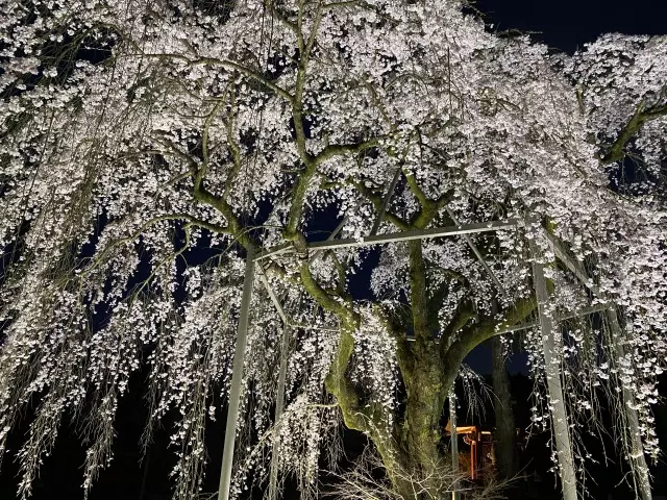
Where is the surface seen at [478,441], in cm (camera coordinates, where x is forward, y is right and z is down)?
(1198, 314, 413)

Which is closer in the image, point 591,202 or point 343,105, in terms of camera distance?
point 591,202

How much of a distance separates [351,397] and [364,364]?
1.16 meters

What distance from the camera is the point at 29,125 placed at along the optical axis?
10.6ft

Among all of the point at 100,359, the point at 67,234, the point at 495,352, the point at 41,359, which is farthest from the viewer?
the point at 495,352

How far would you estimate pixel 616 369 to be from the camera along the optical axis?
3676 millimetres

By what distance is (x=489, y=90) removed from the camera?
14.7 feet

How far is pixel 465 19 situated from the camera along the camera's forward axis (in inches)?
171

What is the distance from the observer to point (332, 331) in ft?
21.8

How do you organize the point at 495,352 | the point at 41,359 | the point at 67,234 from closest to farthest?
the point at 67,234, the point at 41,359, the point at 495,352

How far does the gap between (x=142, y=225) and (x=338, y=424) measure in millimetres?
3087

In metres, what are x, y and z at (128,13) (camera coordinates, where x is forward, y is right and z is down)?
(3.77, -1.39, -1.61)

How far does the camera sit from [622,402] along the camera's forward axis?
4512 millimetres

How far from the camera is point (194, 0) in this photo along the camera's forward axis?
14.1 feet

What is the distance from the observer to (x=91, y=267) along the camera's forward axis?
4336mm

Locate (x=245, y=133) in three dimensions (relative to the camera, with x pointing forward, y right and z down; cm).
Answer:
(575, -91, -120)

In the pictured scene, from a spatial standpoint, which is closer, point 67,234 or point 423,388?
point 67,234

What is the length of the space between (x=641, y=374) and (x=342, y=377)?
272 cm

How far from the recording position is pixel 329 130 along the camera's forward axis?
591 cm

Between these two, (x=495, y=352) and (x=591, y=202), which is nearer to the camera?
(x=591, y=202)

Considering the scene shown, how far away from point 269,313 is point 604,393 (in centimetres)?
366

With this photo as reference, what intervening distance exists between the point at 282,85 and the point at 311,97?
0.32m

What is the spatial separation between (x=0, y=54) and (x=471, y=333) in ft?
15.4
